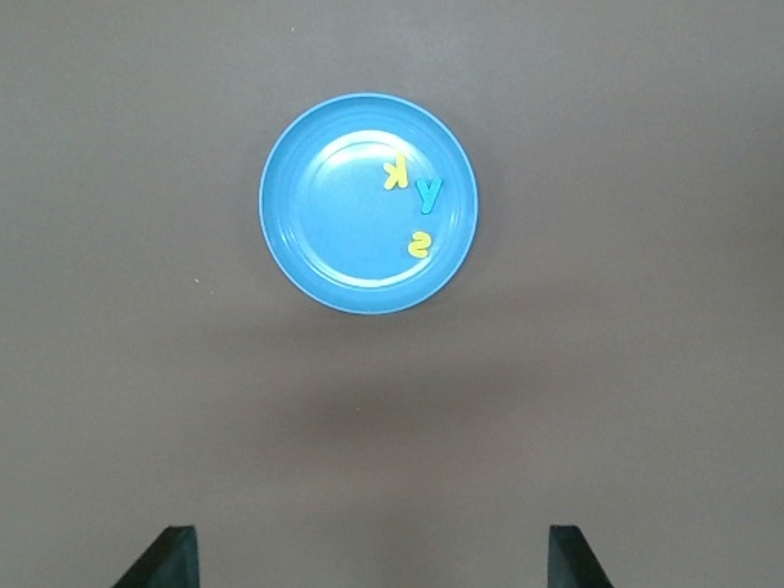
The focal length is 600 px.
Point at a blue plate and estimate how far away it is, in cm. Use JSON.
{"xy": [368, 206], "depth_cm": 55.4}
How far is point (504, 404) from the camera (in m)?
0.612
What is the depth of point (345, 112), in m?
0.529
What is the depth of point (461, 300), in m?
0.586
